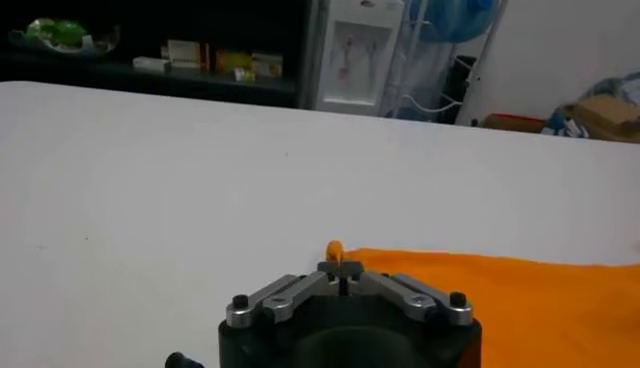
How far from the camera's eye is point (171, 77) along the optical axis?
140.2cm

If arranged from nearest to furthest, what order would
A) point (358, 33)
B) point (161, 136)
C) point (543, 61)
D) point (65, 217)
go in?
1. point (65, 217)
2. point (161, 136)
3. point (358, 33)
4. point (543, 61)

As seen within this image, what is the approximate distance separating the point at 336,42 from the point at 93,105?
1.122m

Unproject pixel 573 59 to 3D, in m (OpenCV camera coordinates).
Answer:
(1.425, -0.725, 1.848)

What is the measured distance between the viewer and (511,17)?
1.687 metres

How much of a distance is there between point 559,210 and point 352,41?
118.2 cm

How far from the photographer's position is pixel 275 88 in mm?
1471

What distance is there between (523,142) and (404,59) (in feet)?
4.691

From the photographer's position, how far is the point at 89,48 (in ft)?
4.240

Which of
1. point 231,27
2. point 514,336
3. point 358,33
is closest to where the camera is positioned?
point 514,336

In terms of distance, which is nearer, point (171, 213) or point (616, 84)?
point (171, 213)

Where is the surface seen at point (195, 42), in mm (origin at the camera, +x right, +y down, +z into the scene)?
(-612, -693, 1565)

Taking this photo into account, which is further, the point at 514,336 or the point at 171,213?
the point at 171,213

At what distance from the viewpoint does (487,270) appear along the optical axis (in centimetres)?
24.1

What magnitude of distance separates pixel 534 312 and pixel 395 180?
159 millimetres

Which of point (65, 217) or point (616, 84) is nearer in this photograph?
point (65, 217)

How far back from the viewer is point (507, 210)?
31.4 centimetres

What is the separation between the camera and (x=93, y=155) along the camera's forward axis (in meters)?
0.289

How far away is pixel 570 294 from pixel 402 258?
0.122 meters

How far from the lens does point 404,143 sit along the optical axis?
402mm

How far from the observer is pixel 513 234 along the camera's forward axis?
285 millimetres

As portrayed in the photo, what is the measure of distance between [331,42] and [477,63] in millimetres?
692

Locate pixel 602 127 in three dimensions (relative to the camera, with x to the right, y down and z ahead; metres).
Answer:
(1.484, -0.316, 1.726)
